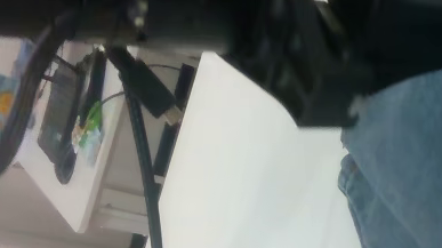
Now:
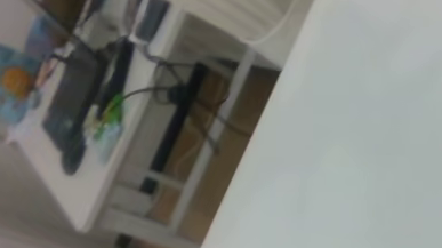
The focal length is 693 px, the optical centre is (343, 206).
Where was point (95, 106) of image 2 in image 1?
[78, 117]
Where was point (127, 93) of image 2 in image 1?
[104, 99]
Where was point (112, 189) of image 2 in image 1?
[101, 190]
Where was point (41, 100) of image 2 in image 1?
[35, 119]
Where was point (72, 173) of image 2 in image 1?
[66, 181]
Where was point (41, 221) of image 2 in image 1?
[54, 235]
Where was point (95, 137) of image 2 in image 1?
[80, 145]
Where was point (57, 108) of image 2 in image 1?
[48, 124]
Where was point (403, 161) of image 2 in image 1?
[281, 113]
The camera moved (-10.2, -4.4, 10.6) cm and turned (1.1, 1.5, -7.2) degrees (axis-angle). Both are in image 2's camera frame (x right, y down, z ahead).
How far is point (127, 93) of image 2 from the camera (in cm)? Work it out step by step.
Match in image 1: (104, 99)
Lens distortion: small
With the camera's turn undone = (104, 99) rotated by (-1.1, -1.5, 7.2) degrees = (99, 81)
Shift in x = 99 − 127 = -28 px
Pixels from centre = 99 − 343 = -244 px
Depth = (focal length × move right − pixels from centre × move ahead) / shift = (693 × (-10.2) − (-244) × 10.6) / (-28) = (-7068.6 − (-2586.4)) / (-28) = -4482.2 / (-28) = 160.1 cm
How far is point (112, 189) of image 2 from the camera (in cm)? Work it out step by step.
Match in image 1: (101, 190)
Lens distortion: small
With the camera's turn undone = (101, 190) rotated by (-1.1, -1.5, 7.2) degrees = (84, 172)
Shift in x = 84 − 112 = -28 px
Pixels from centre = 84 − 343 = -259 px
Depth = (focal length × move right − pixels from centre × move ahead) / shift = (693 × (-10.2) − (-259) × 10.6) / (-28) = (-7068.6 − (-2745.4)) / (-28) = -4323.2 / (-28) = 154.4 cm
